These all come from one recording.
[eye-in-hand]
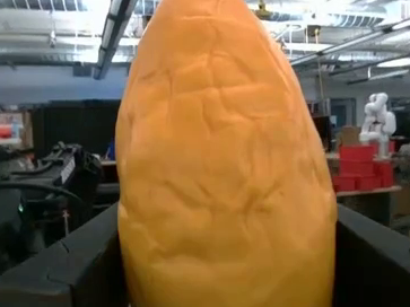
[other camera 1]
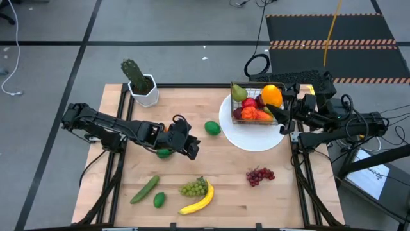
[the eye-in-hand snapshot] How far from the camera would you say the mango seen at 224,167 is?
7.2 cm
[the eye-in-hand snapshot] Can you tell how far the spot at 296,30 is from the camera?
497.0 cm
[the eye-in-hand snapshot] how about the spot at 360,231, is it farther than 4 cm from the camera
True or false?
true
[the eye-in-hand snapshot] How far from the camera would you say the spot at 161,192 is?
7.4 cm
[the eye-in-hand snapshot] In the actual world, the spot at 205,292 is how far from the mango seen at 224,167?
2.4 cm
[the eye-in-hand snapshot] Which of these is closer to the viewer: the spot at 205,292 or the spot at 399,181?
the spot at 205,292
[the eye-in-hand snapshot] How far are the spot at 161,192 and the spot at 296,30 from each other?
531.7 cm
